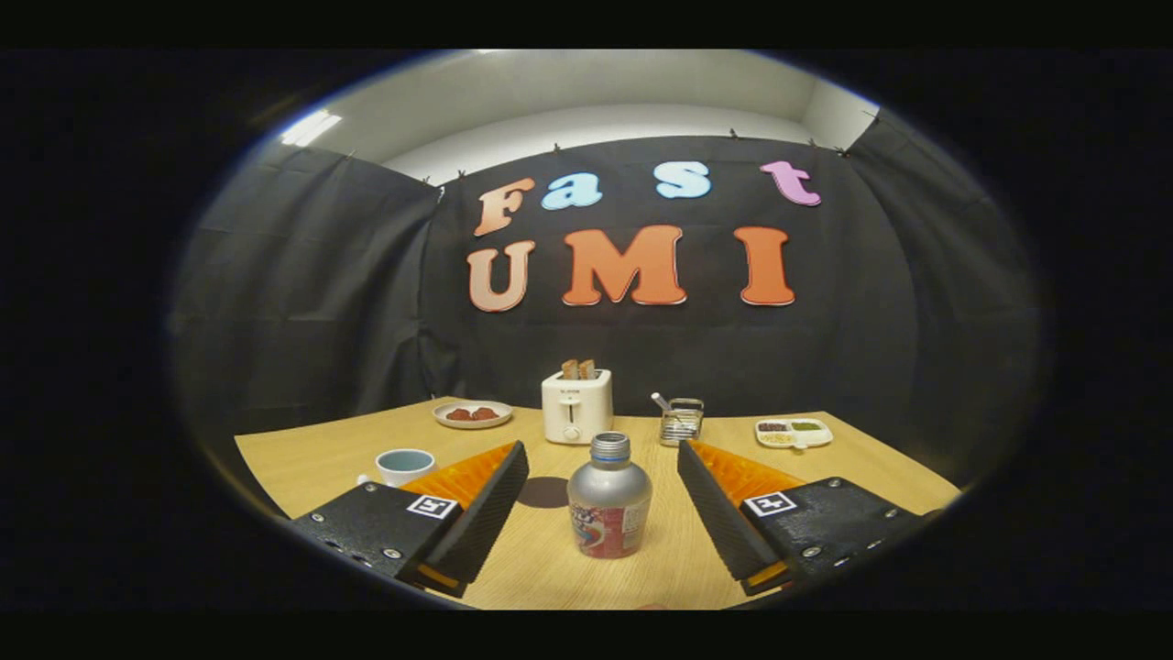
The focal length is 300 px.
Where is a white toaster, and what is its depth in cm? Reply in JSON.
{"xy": [575, 400], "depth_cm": 61.1}
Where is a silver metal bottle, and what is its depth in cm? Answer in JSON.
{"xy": [608, 489], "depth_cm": 22.8}
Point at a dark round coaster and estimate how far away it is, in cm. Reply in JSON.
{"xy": [543, 491], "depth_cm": 41.5}
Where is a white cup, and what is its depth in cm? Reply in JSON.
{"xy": [405, 464], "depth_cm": 31.2}
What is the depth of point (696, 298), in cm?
84.1
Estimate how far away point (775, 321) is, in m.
0.77
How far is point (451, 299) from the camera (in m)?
1.13
